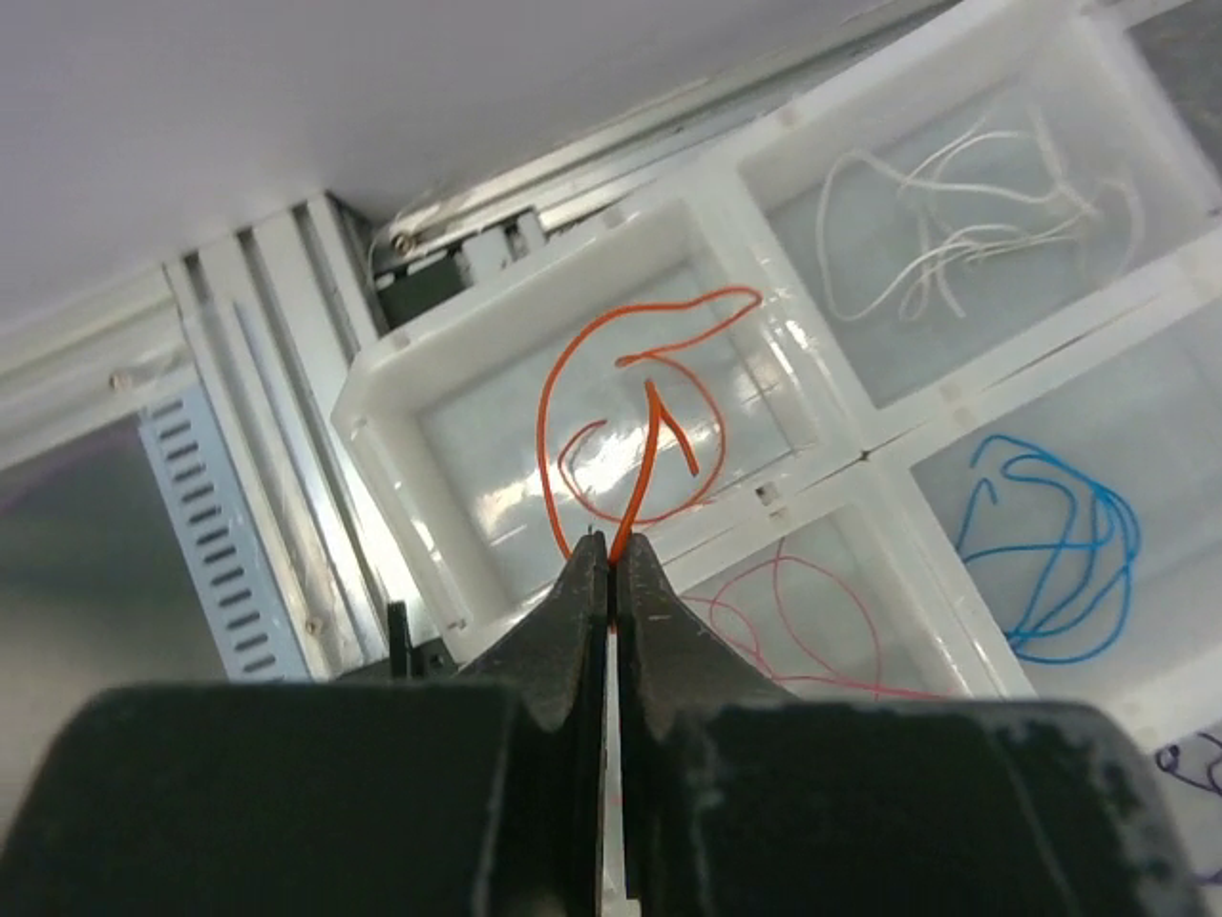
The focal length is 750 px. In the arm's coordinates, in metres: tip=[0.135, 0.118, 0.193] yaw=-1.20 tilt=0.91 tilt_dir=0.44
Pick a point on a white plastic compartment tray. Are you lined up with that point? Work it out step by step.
White plastic compartment tray: pixel (999, 62)
Spot straight below the gripper: (655, 518)
Error right in the image: about 0.141 m
Error up in the image: about 0.182 m
Image right, in the arm's axes = (cos(yaw), sin(yaw)) = (cos(-1.20), sin(-1.20)) = (0.362, -0.932)
Image up, in the arm's axes = (-sin(yaw), cos(yaw)) = (0.932, 0.362)
Move = error right * image right + error up * image up = 0.141 * (0.362, -0.932) + 0.182 * (0.932, 0.362) = (0.221, -0.066) m
New position = tip + move = (0.135, 0.118) + (0.221, -0.066) = (0.356, 0.052) m
Length of the move = sqrt(0.221^2 + (-0.066)^2) = 0.231 m
Lined up (within 0.02 m)? 0.231 >= 0.02, so no
